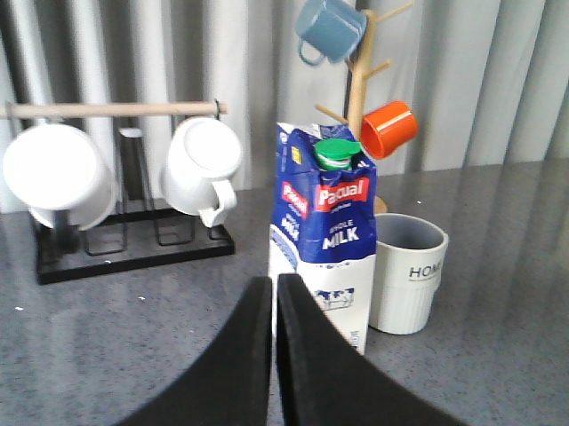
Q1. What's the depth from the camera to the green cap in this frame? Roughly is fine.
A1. 13 in

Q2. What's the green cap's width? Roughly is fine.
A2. 1 in

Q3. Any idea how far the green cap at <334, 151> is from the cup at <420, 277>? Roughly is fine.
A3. 6 in

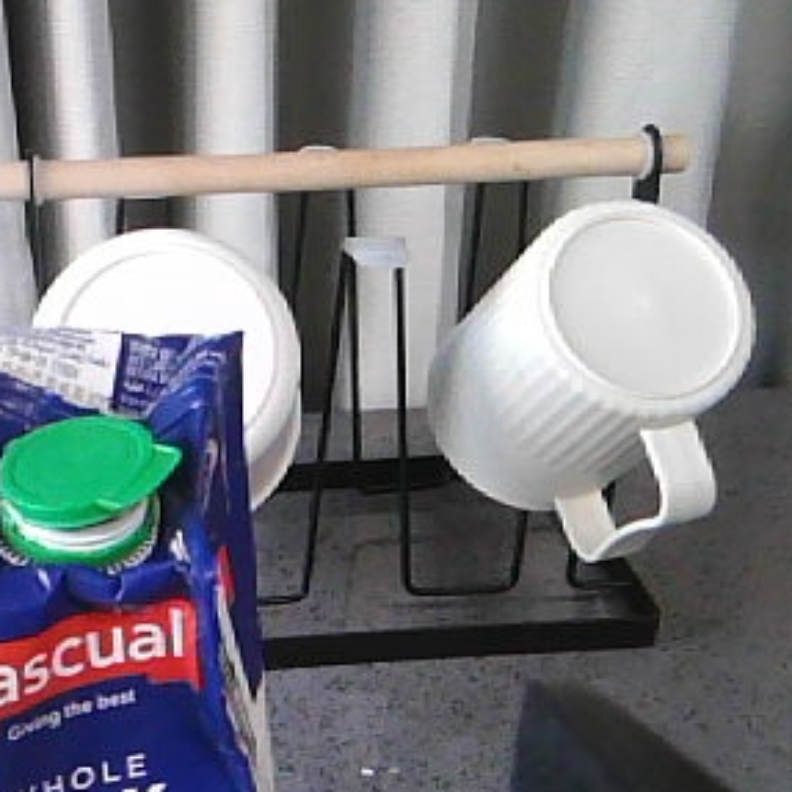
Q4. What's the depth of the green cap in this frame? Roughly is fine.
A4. 10 in

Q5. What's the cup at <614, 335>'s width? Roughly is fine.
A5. 4 in

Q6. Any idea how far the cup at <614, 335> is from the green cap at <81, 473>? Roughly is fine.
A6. 9 in

